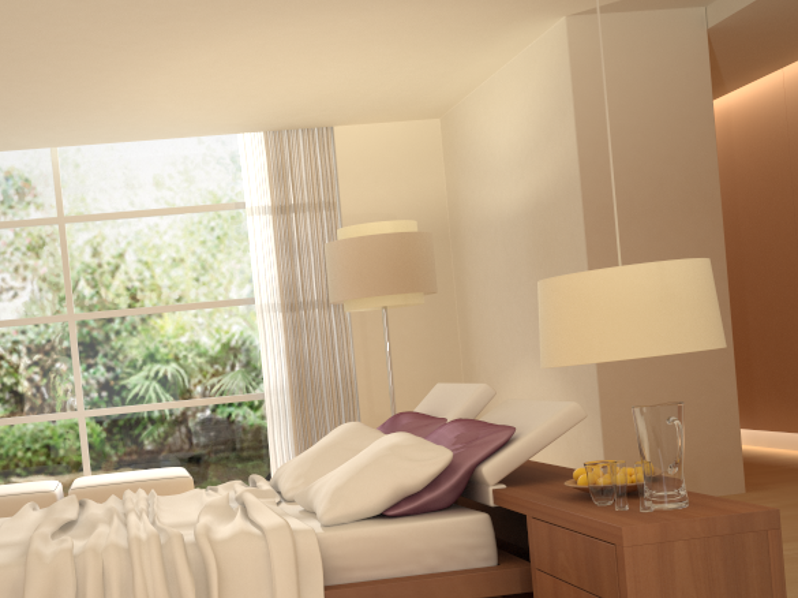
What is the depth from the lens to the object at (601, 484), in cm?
401.1
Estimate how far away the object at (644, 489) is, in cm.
377.3
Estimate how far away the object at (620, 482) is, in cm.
385.6
